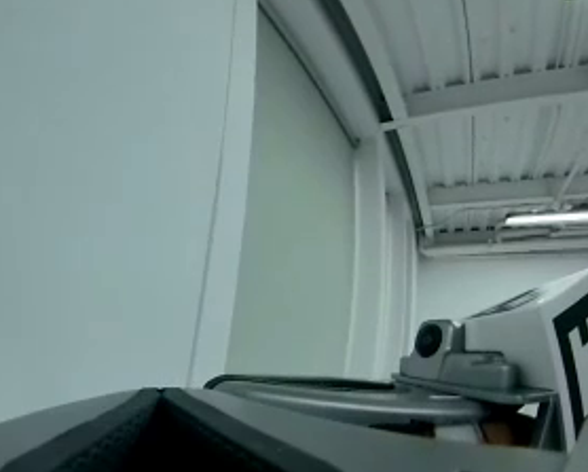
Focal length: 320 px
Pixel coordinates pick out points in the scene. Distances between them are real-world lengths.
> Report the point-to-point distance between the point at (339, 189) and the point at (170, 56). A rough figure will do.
1.6m.
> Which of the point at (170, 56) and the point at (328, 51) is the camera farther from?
The point at (328, 51).
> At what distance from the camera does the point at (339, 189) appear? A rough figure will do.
2.0m.
